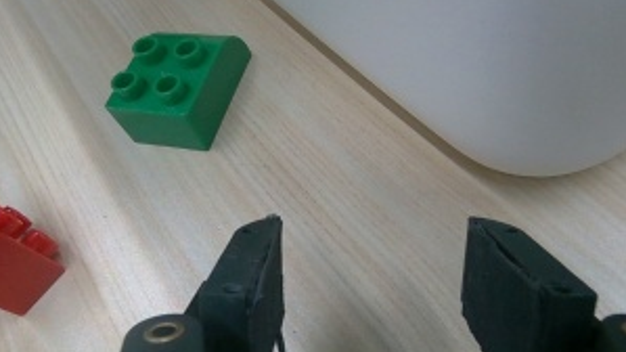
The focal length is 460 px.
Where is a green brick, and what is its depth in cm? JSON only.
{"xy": [176, 84], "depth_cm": 14.7}
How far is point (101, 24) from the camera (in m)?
0.204
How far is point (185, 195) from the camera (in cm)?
15.2
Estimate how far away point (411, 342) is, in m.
0.119
